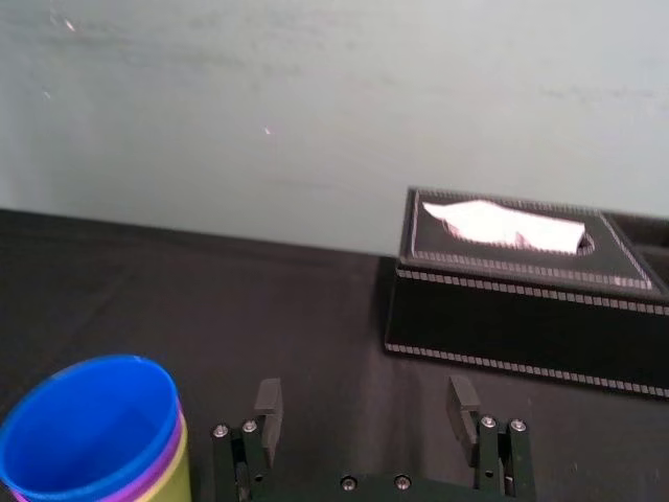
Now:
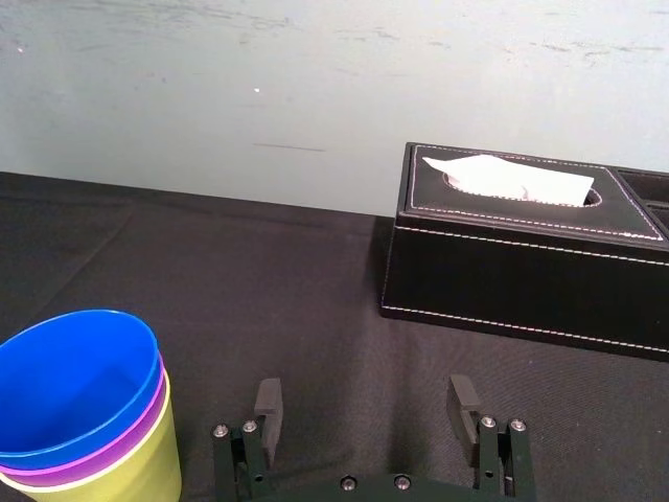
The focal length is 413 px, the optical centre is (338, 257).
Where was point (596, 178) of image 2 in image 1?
[589, 224]
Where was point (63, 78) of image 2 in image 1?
[85, 120]
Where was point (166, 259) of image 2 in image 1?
[180, 298]
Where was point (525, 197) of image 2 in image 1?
[520, 243]
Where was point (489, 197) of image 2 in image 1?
[486, 244]
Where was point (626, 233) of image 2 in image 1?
[618, 281]
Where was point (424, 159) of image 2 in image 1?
[425, 205]
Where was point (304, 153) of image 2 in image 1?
[312, 189]
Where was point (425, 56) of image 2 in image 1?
[428, 100]
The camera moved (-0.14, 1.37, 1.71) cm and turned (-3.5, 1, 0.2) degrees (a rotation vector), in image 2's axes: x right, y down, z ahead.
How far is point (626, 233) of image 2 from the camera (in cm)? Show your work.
Match in image 1: (618, 281)
Lens distortion: small
Without the rotation = (618, 281) rotated by (3.5, -1, -0.2) degrees = (607, 255)
Parallax in y = 255 − 233 = 22 px
Pixels from centre = 255 − 257 = -2 px
Depth = (focal length × move down − pixels from centre × move ahead) ÷ parallax = (413 × 1.37 − (-2) × 1.71) ÷ 22 = (565.81 − (-3.42)) ÷ 22 = 569.23 ÷ 22 = 25.9 cm
